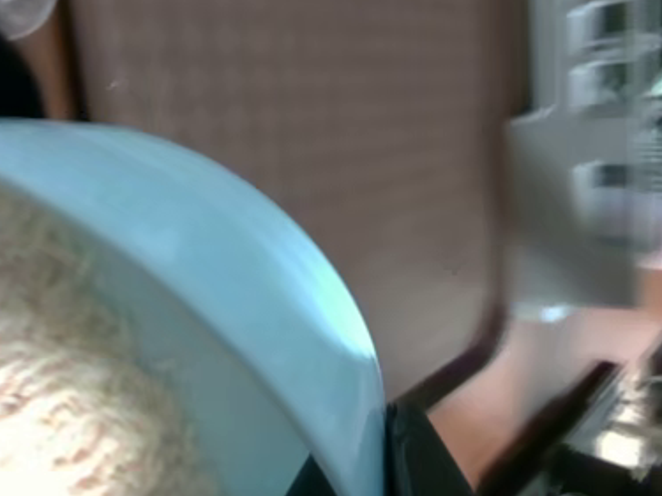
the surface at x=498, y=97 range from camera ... 0.42 m.
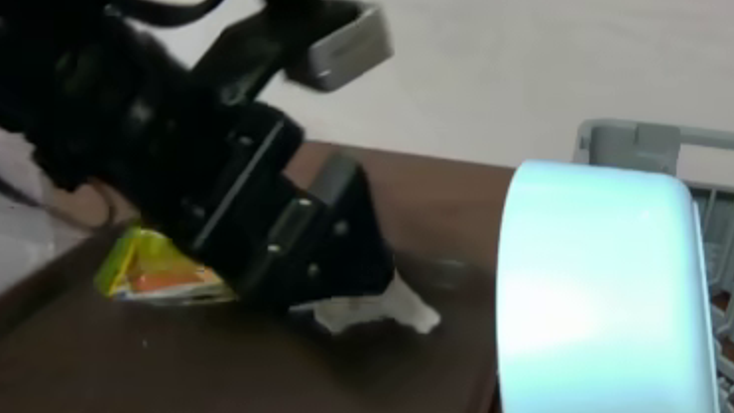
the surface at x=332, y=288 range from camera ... 0.27 m.
